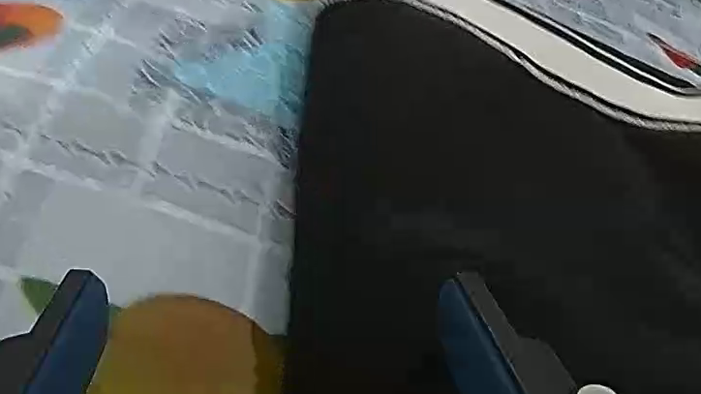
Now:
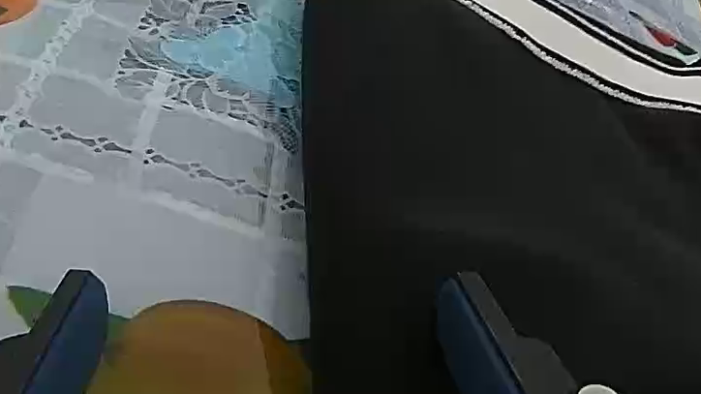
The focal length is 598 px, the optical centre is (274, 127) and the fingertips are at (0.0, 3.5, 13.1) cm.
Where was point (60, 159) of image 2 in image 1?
[73, 169]
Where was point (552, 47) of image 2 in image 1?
[553, 70]
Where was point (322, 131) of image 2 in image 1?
[322, 147]
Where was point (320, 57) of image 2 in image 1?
[323, 79]
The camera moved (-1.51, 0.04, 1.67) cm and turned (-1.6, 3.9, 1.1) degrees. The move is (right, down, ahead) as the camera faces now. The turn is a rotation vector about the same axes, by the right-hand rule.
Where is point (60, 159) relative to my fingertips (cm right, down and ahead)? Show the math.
Same point in image 1: (73, 169)
Lens distortion: small
Corrected for the turn = (73, 169) rotated by (1.6, -3.9, -1.1) degrees = (28, 157)
Parallax in x = 28 - 60 = -32 px
Pixels from centre = 28 - 274 = -246 px
Depth = (focal length * move right - pixels from centre * move ahead) / parallax = (598 * (-1.51) - (-246) * 1.67) / (-32) = (-902.98 - (-410.82)) / (-32) = -492.16 / (-32) = 15.4 cm
Right of the camera ~ -5.8 cm
Down from the camera ~ 0.8 cm
From the fingertips = (right, down, depth) - fingertips = (-5.8, 0.8, 15.4) - (0.0, 3.5, 13.1) = (-5.8, -2.7, 2.3) cm
Is that point where the fingertips would close? no
